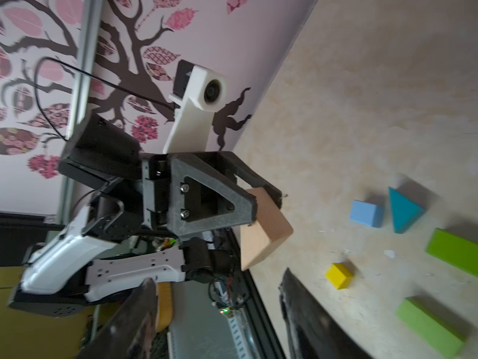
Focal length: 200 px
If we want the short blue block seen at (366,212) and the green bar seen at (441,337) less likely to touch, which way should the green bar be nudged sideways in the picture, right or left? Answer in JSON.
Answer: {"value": "right"}
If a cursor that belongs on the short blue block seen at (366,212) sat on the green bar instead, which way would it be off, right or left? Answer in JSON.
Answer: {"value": "right"}
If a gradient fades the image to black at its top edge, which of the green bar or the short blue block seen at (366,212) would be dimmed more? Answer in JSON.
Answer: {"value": "the short blue block"}
